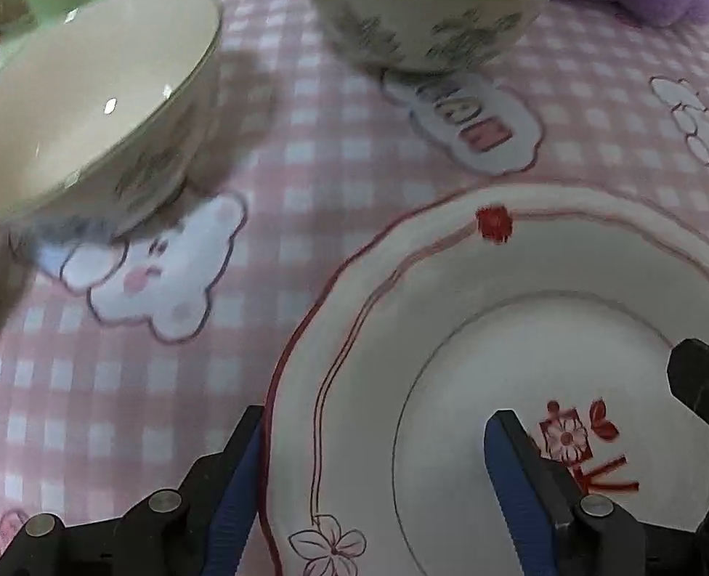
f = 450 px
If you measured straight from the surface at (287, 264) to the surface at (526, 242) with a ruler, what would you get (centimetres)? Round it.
8 centimetres

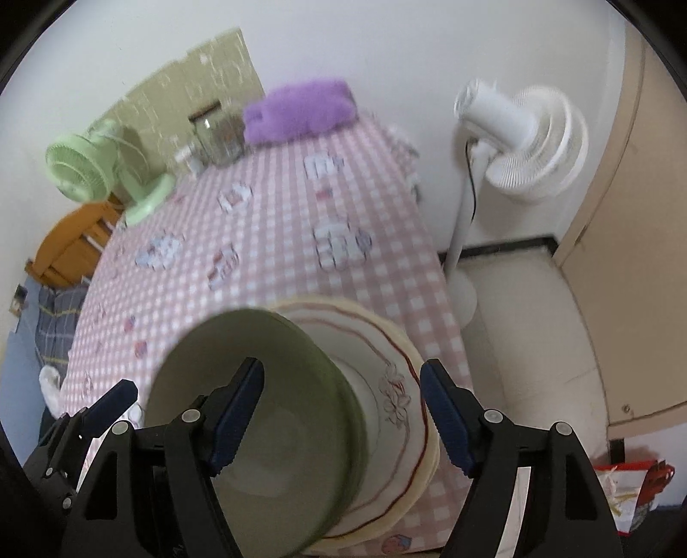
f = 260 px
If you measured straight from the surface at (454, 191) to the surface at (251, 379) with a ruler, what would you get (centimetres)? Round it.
80 centimetres

